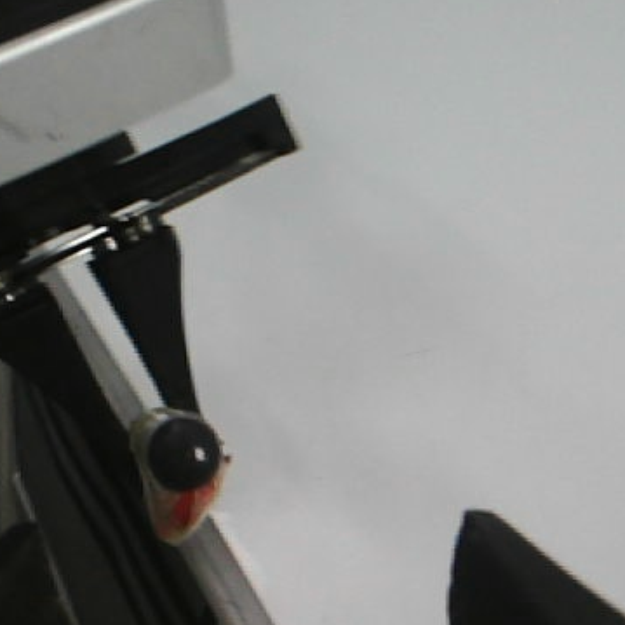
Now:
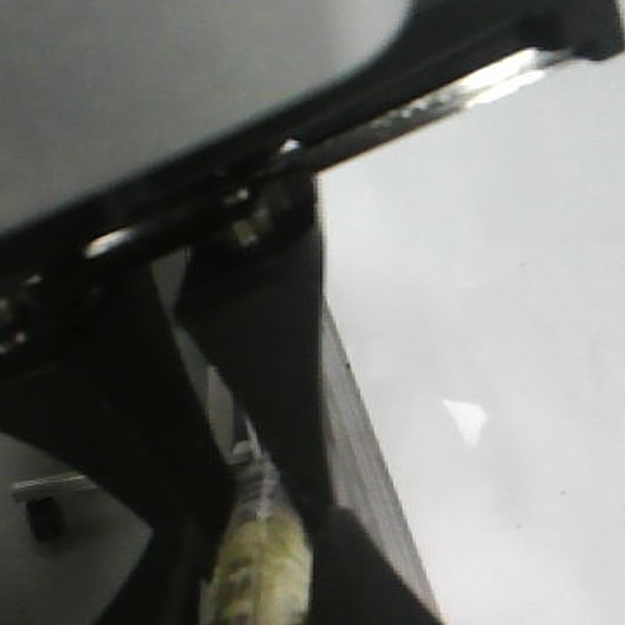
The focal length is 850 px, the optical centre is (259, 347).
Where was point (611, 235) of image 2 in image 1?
[309, 309]
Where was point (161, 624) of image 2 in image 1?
on the gripper
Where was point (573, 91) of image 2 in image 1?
[273, 223]
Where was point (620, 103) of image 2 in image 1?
[303, 228]
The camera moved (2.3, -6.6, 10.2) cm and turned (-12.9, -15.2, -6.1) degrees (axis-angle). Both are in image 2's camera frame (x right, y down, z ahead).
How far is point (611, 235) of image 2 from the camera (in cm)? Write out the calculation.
Same point in image 1: (309, 309)
Lens distortion: small
Corrected for the turn = (309, 309) rotated by (12.9, 15.2, 6.1) degrees = (567, 122)
Shift in y = 122 - 235 = -113 px
Pixels from centre = 122 - 347 = -225 px
Depth = (focal length * move down - pixels from centre * move ahead) / shift = (850 * (-6.6) - (-225) * 10.2) / (-113) = (-5610 - (-2295)) / (-113) = -3315 / (-113) = 29.3 cm
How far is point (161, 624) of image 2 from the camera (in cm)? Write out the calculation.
Same point in image 1: it moves with the camera, so can't triangulate
Depth by eye ~ 8.5 cm
